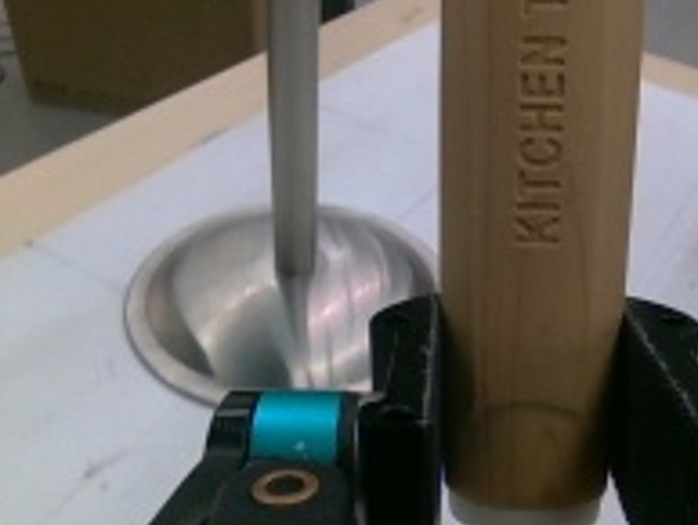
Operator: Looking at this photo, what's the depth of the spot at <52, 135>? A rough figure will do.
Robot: 1.8 metres
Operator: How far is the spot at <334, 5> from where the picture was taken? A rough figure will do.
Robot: 1.5 metres
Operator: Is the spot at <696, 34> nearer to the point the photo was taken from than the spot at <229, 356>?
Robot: no
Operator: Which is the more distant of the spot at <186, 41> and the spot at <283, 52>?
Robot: the spot at <186, 41>
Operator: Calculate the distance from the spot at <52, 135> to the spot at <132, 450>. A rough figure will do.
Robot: 1.6 metres
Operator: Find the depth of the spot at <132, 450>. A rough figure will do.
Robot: 0.3 metres
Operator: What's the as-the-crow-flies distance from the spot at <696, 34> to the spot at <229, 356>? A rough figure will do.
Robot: 2.5 metres
